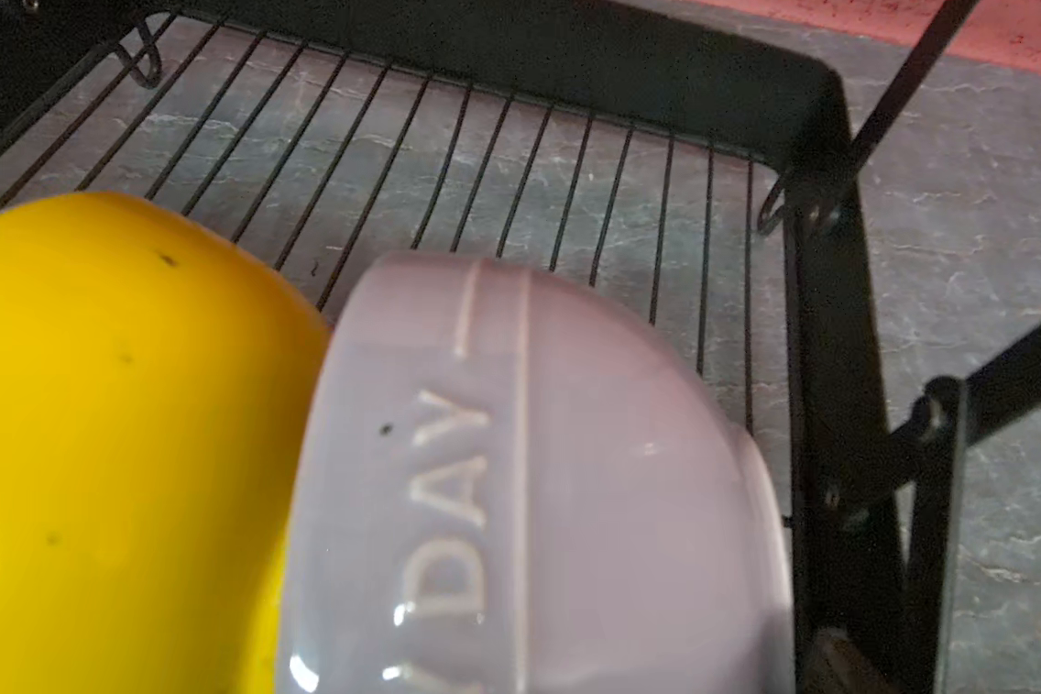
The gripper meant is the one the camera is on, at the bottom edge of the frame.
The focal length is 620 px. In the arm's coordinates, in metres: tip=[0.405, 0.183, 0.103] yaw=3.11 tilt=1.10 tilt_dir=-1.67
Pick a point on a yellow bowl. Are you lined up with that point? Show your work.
Yellow bowl: at (8, 485)
Going straight down, the gripper lands at: (580, 677)
Gap right in the image ≈ -0.075 m
Gap up in the image ≈ 0.016 m
Image right, in the arm's axes = (cos(yaw), sin(yaw)) = (cos(3.11), sin(3.11)) = (-1.000, 0.032)
Image up, in the arm's axes = (-sin(yaw), cos(yaw)) = (-0.032, -1.000)
Move = gap right · image right + gap up · image up = -0.075 · (-1.000, 0.032) + 0.016 · (-0.032, -1.000) = (0.074, -0.018) m
New position = tip + move = (0.405, 0.183) + (0.074, -0.018) = (0.479, 0.165) m
Length of the move = √(0.074² + (-0.018)²) = 0.076 m
Lined up (within 0.02 m)? 0.076 ≥ 0.02, so no
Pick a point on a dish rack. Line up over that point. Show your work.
Dish rack: at (356, 95)
Going straight down, the gripper lands at: (580, 677)
Gap right in the image ≈ -0.091 m
Gap up in the image ≈ 0.224 m
Image right, in the arm's axes = (cos(yaw), sin(yaw)) = (cos(3.11), sin(3.11)) = (-1.000, 0.032)
Image up, in the arm's axes = (-sin(yaw), cos(yaw)) = (-0.032, -1.000)
Move = gap right · image right + gap up · image up = -0.091 · (-1.000, 0.032) + 0.224 · (-0.032, -1.000) = (0.084, -0.227) m
New position = tip + move = (0.405, 0.183) + (0.084, -0.227) = (0.489, -0.044) m
Length of the move = √(0.084² + (-0.227)²) = 0.242 m
Already lined up (within 0.02 m)? 0.242 ≥ 0.02, so no
